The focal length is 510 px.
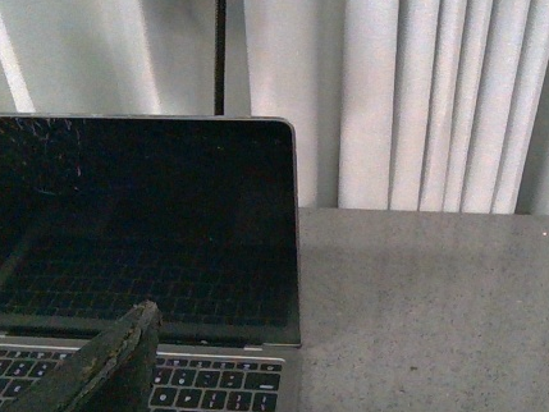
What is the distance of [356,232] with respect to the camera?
1.888 ft

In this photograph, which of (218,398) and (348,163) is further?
(348,163)

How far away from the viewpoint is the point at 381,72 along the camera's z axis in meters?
0.512

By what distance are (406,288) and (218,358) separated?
0.192 m

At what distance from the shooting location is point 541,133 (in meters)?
0.565

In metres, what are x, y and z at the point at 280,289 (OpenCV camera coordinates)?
(0.005, 0.063, 0.387)

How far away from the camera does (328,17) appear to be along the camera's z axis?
53.1 cm

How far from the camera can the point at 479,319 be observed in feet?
1.466

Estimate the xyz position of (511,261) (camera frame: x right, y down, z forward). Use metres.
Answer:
(0.248, 0.058, 0.514)

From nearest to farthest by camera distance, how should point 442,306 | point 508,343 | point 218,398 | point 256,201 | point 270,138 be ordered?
point 270,138 → point 256,201 → point 218,398 → point 508,343 → point 442,306

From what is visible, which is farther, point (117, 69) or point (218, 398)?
point (117, 69)

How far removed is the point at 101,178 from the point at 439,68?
1.129 ft

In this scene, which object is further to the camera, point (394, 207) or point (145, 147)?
point (394, 207)

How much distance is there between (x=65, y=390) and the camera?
7.4cm

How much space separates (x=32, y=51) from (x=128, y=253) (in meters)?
0.312

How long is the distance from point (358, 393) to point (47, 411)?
351mm

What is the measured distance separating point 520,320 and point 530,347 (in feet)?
0.109

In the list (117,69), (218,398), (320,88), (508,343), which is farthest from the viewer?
(117,69)

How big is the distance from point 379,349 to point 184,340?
16.5 cm

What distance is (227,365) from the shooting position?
412 mm

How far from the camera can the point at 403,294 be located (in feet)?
1.575

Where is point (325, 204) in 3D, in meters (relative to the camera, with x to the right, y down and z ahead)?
(0.067, -0.003, 0.657)

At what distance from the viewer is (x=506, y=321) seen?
0.442 metres
